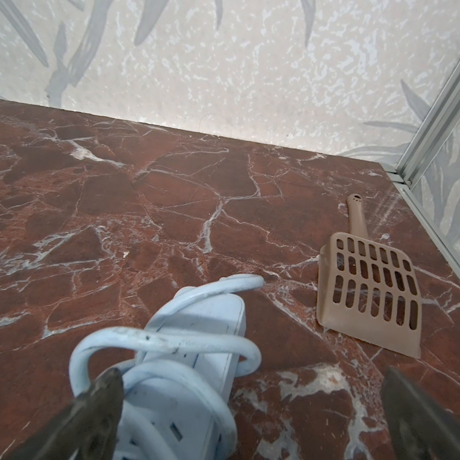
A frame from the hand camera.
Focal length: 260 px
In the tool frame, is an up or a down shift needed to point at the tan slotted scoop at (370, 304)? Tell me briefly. Move down.
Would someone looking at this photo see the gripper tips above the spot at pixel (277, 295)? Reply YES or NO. NO.
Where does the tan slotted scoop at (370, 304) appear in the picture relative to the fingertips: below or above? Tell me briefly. The tan slotted scoop at (370, 304) appears above the fingertips in the picture.
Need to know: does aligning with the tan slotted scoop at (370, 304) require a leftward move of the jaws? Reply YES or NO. NO
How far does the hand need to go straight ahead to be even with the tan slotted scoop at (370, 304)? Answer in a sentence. The approach-axis offset between the TCP and the tan slotted scoop at (370, 304) is 0.106 metres.
